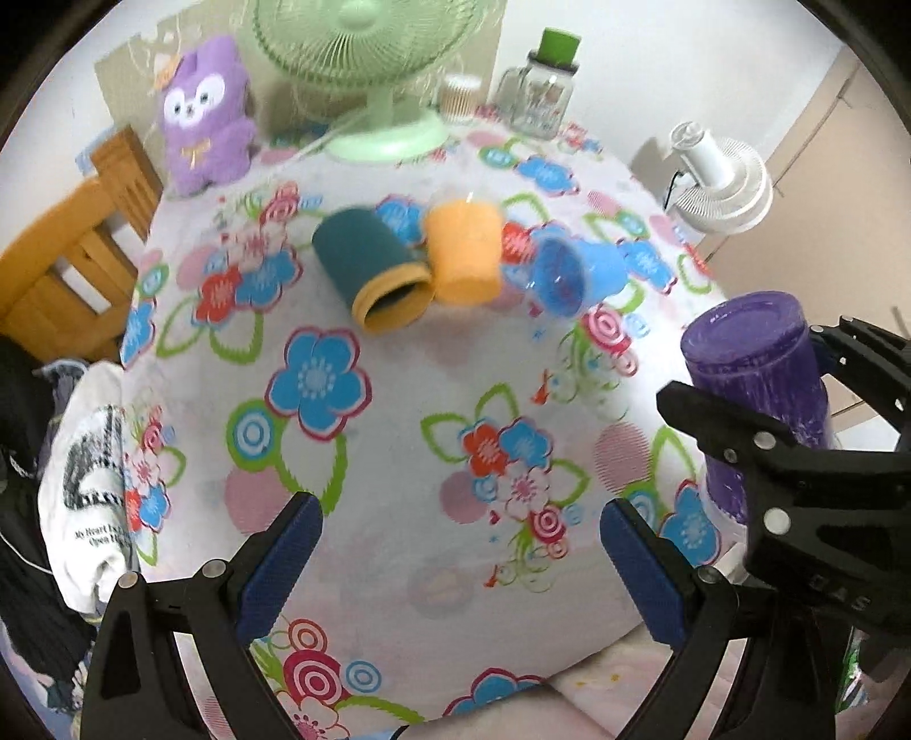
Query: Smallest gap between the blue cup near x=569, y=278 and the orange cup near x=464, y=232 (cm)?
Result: 4.0
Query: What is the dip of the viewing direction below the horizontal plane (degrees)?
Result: 66
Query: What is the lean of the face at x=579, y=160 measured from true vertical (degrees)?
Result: 90
